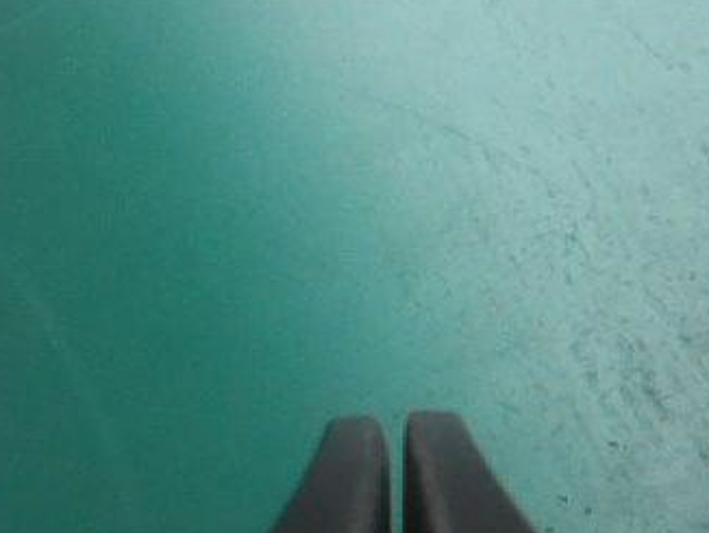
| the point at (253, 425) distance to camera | 48.3 cm |
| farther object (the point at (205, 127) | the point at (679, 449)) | The point at (205, 127) |
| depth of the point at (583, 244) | 47.5 cm |
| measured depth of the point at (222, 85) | 56.4 cm |
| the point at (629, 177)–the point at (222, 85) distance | 21.7 cm |
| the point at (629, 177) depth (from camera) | 48.1 cm |
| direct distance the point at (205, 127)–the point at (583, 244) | 20.7 cm |
